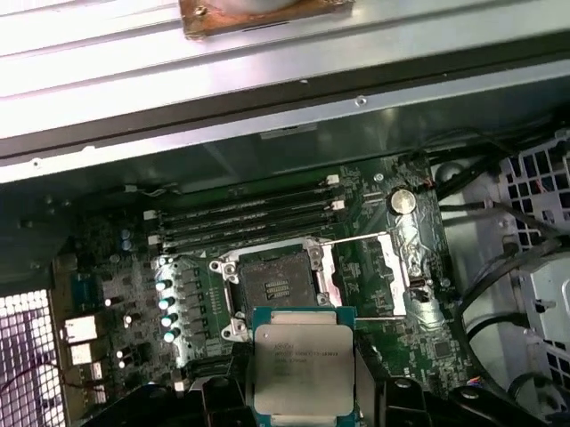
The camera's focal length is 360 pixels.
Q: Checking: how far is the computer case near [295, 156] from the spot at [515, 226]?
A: 19.9 centimetres
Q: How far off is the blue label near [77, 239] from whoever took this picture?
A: blue label not visible
